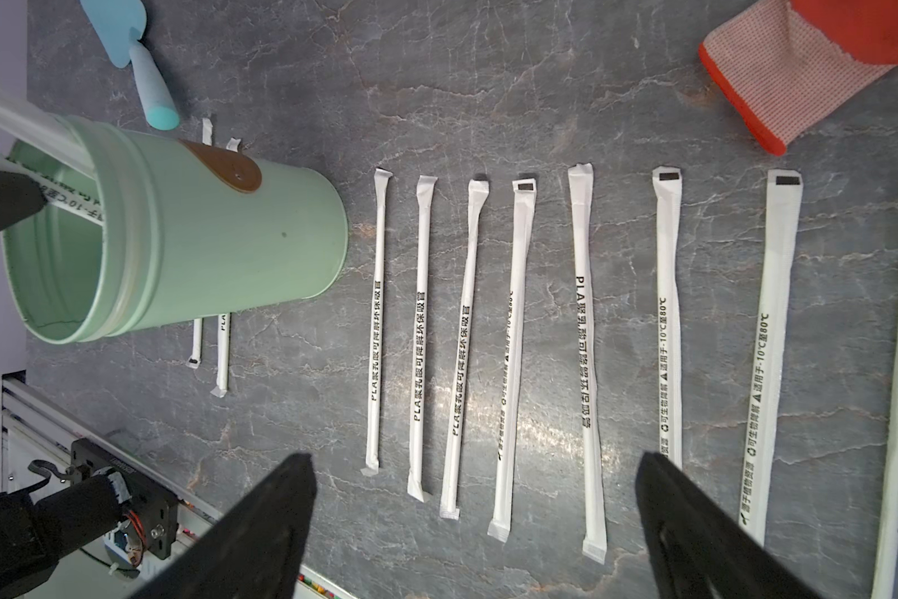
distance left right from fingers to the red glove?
Approximately 0.185 metres to the right.
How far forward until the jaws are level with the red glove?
Close to 0.146 metres.
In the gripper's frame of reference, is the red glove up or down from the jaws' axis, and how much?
That's 0.112 metres up, gripper frame.
